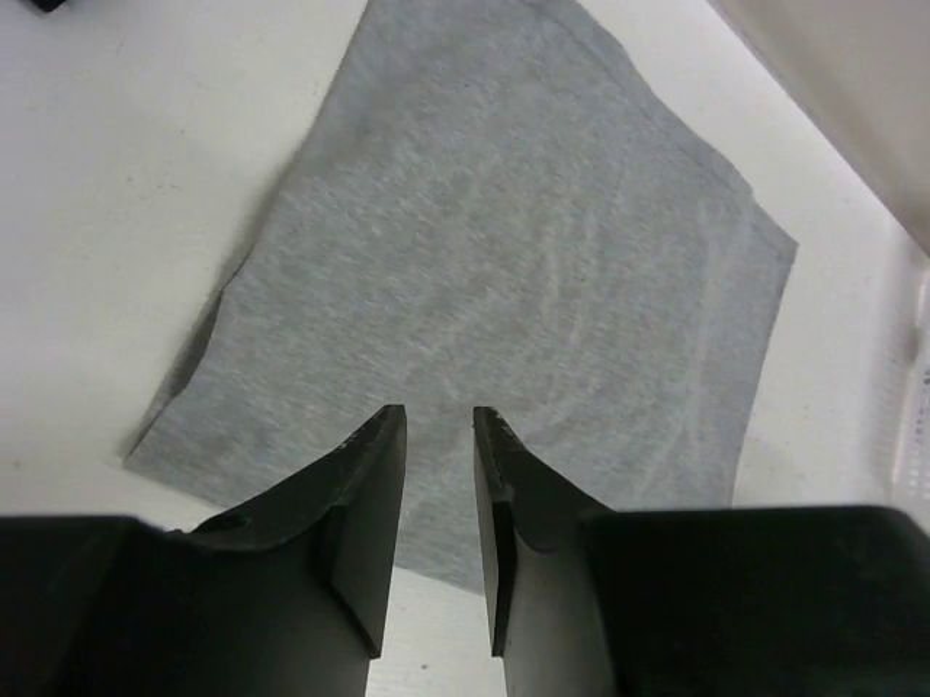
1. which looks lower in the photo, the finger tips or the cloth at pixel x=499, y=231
The finger tips
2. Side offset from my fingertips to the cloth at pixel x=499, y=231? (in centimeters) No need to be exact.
Right 3 cm
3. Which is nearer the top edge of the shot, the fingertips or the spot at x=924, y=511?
The fingertips
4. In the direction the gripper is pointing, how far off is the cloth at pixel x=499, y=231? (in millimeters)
175 mm
